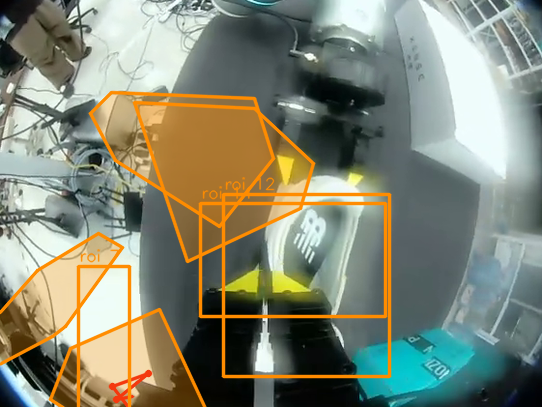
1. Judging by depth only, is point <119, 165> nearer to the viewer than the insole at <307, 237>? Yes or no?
No.
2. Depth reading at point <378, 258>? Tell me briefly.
Close to 286 millimetres.
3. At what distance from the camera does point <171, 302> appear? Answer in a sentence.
The camera is 262 millimetres from point <171, 302>.
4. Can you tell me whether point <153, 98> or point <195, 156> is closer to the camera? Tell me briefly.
Point <195, 156>.
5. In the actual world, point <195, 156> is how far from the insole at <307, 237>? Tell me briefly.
Best guess: 176 millimetres.
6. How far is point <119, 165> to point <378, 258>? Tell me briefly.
Around 1107 millimetres, point to point.
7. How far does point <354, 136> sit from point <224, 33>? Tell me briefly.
Roughly 268 millimetres.
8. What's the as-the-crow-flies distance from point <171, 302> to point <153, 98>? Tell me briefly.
Best guess: 1122 millimetres.
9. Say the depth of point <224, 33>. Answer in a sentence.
I'd say 244 millimetres.
